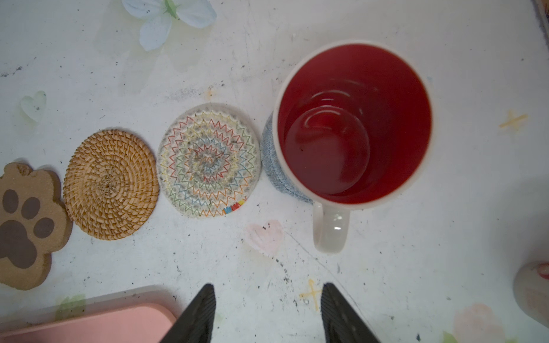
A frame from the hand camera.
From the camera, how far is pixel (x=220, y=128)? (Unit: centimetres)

19.5 centimetres.

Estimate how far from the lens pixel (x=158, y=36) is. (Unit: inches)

8.5 inches.

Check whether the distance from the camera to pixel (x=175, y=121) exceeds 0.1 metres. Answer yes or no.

Yes.

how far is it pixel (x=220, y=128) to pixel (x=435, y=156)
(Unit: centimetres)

20.2 centimetres.

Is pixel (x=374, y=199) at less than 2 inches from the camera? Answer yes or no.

No.

